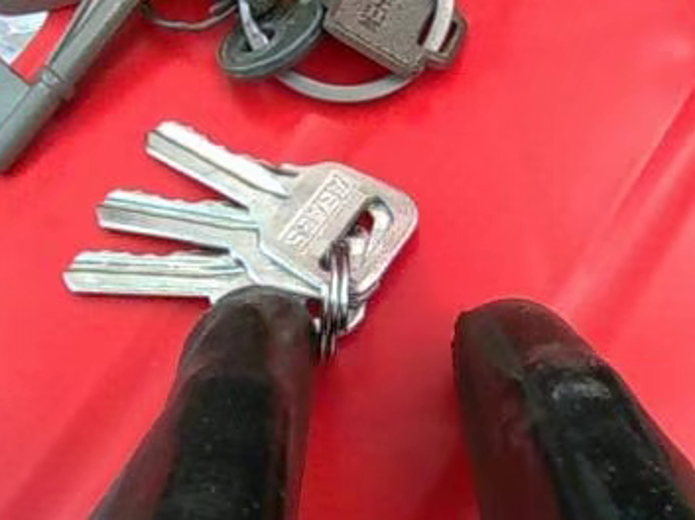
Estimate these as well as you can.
Is point [247, 414] out past 90 millimeters from the camera?
=> no
How far is point [566, 284] from point [243, 91] (millimeters)? Reply in plain English.
=> Straight line: 60 millimeters.
Find the depth of point [243, 91]. (Unit: millimeters) Reply in plain English.
=> Approximately 129 millimeters.
please estimate depth for point [4, 448]
(Unit: millimeters) Reply in plain English.
=> The camera is 113 millimeters from point [4, 448].
Guess how far point [627, 121] is from the lens. (Unit: millimeters) Reply in plain English.
=> Roughly 126 millimeters.
Can you tell how far point [363, 180] is from the camera (millimeters)? Reply in plain English.
=> Around 118 millimeters.
Judge whether point [369, 501] lies more than 200 millimeters away from the camera.
=> no
Can you measure point [363, 180] to point [627, 121] (millimeters)? Reply in plain English.
=> Roughly 44 millimeters.
